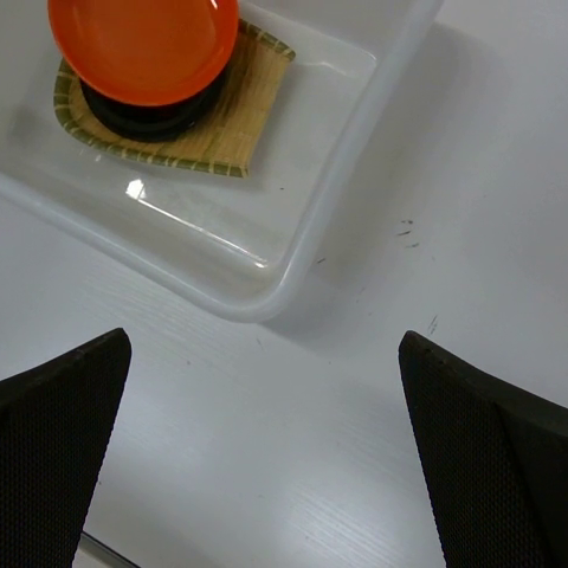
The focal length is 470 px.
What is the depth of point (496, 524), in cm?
8.1
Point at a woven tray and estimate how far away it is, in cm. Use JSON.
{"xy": [219, 147], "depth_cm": 41.9}
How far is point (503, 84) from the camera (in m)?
0.428
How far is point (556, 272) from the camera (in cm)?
41.2
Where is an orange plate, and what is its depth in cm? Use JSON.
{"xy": [143, 52], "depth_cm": 39.3}
